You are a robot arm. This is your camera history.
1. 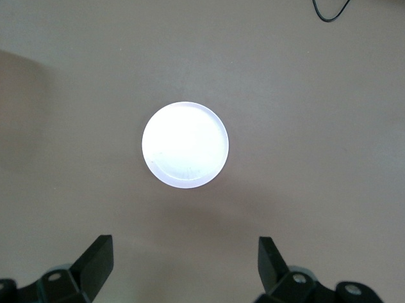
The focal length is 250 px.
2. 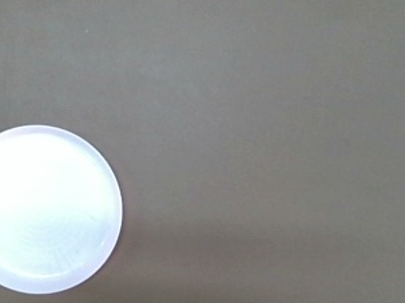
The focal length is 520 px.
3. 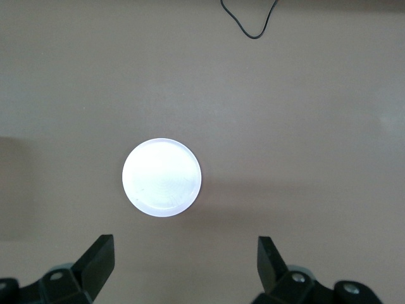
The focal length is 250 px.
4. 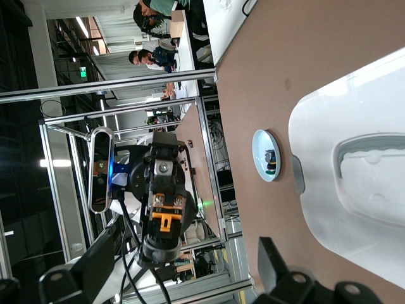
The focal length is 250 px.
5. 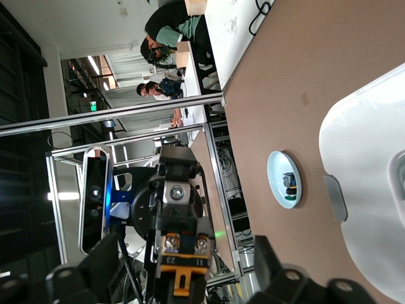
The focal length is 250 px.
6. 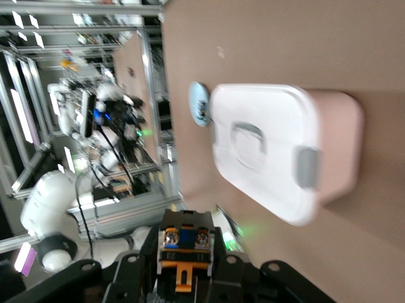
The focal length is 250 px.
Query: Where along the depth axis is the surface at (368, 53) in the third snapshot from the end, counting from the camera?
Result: 416 millimeters.
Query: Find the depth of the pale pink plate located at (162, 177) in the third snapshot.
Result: The camera is 579 millimeters from the pale pink plate located at (162, 177) in the third snapshot.
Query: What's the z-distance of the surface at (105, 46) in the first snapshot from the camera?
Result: I'd estimate 536 millimeters.
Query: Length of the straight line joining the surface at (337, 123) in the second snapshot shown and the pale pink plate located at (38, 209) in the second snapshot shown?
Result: Looks like 338 millimeters.
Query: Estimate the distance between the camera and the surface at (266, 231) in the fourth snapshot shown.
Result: 1010 millimeters, roughly.
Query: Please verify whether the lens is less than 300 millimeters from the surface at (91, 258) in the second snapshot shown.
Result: no
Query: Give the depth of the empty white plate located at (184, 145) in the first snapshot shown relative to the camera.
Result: Its depth is about 537 millimeters.
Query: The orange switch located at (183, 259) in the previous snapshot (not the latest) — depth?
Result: It's 183 millimeters away.
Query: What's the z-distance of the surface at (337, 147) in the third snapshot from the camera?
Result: Around 569 millimeters.
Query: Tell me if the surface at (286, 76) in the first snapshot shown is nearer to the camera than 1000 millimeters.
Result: yes
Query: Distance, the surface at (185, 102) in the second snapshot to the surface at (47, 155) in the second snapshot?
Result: Roughly 160 millimeters in a straight line.
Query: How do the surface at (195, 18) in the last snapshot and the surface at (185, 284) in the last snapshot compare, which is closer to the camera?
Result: The surface at (185, 284) in the last snapshot is nearer the lens.
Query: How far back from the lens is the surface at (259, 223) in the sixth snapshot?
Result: I'd say 812 millimeters.
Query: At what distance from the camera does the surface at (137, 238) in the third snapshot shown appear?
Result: The camera is 595 millimeters from the surface at (137, 238) in the third snapshot shown.
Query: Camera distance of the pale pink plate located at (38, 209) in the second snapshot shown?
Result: The camera is 546 millimeters from the pale pink plate located at (38, 209) in the second snapshot shown.
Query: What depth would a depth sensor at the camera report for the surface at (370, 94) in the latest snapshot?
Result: I'd estimate 404 millimeters.
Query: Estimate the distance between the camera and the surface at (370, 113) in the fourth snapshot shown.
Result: Maybe 259 millimeters.
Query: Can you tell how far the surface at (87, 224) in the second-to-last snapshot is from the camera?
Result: The surface at (87, 224) in the second-to-last snapshot sits about 299 millimeters away.
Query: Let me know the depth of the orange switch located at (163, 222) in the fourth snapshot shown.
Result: About 307 millimeters from the camera.
